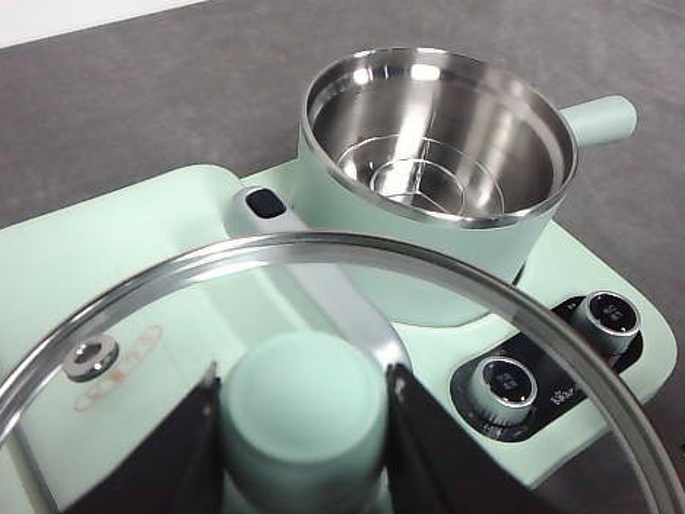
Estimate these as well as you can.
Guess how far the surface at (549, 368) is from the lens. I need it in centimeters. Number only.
37.4
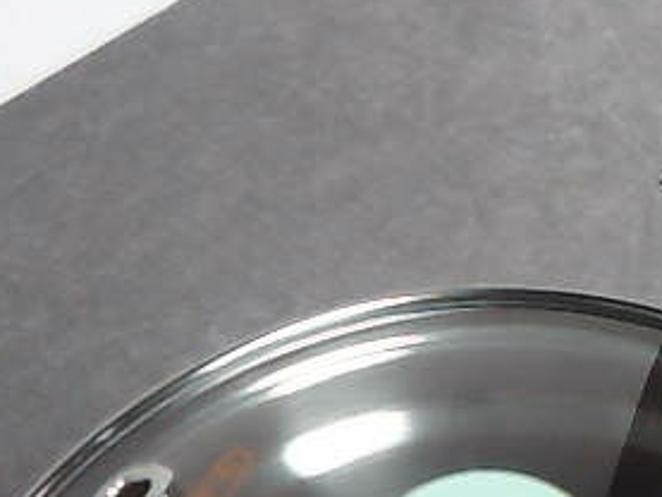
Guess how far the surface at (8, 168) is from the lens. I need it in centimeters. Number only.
50.0
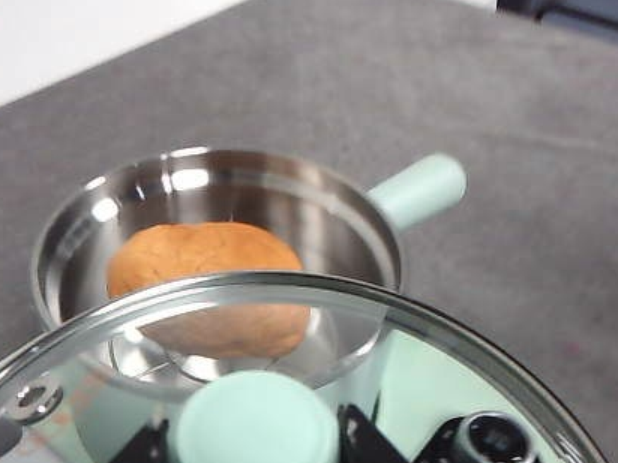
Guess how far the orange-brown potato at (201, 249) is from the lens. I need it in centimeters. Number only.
31.1
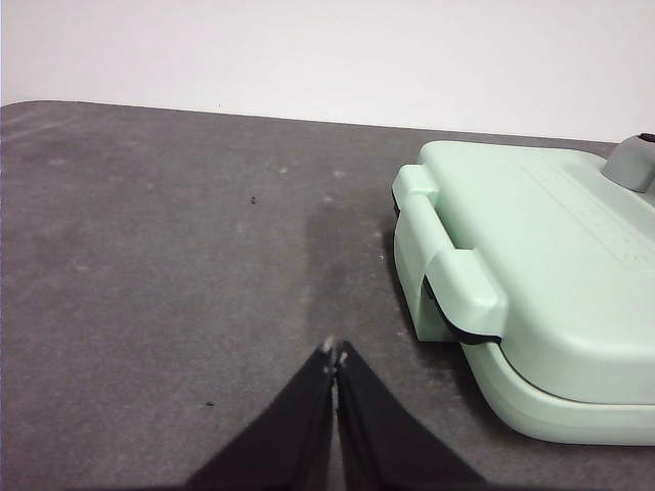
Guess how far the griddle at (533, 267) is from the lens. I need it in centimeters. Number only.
23.6
